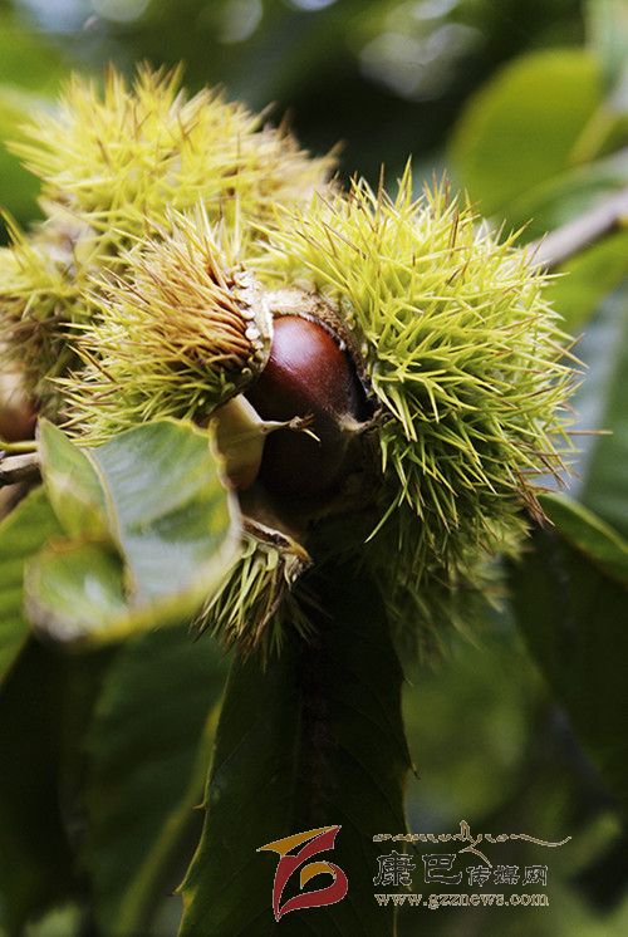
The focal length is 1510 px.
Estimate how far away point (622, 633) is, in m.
0.26
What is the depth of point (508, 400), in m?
0.21
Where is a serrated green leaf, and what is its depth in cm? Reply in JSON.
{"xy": [142, 529], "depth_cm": 17.6}
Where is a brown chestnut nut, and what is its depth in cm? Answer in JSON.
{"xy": [305, 395], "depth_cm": 20.8}
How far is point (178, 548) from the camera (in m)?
0.17
